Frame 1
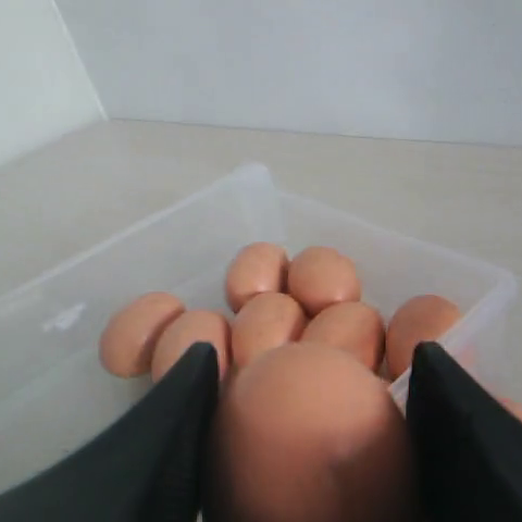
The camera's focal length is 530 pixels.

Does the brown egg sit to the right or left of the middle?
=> left
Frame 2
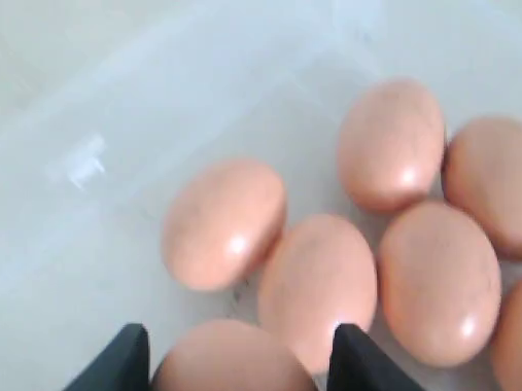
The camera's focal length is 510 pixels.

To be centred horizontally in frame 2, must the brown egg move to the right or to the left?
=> left
